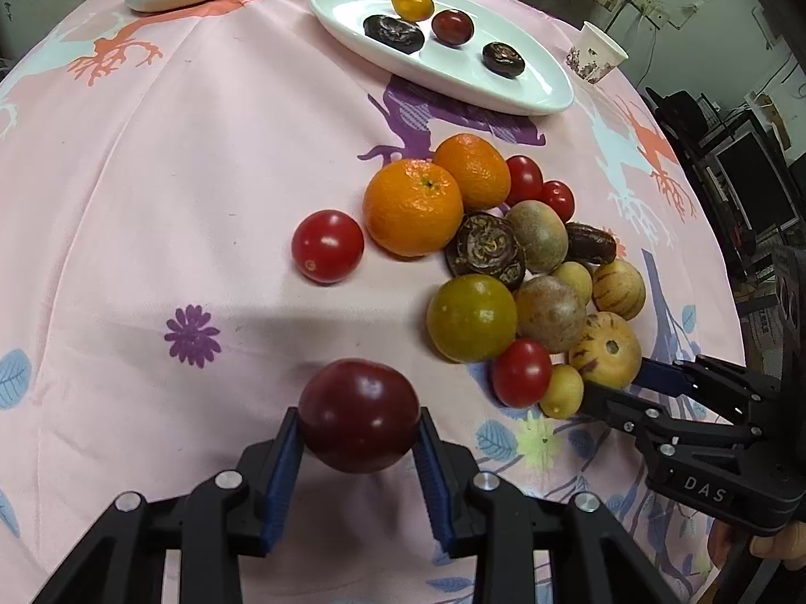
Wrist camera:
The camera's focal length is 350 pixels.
**What's the grasp width for the small red tomato at (329, 243)?**
A gripper closing on the small red tomato at (329, 243) needs an opening of about 2.9 centimetres.

**Which is nearer to us in this shot, the white bowl at (467, 71) or the small red tomato at (329, 243)?**
Between the white bowl at (467, 71) and the small red tomato at (329, 243), the one closer to the camera is the small red tomato.

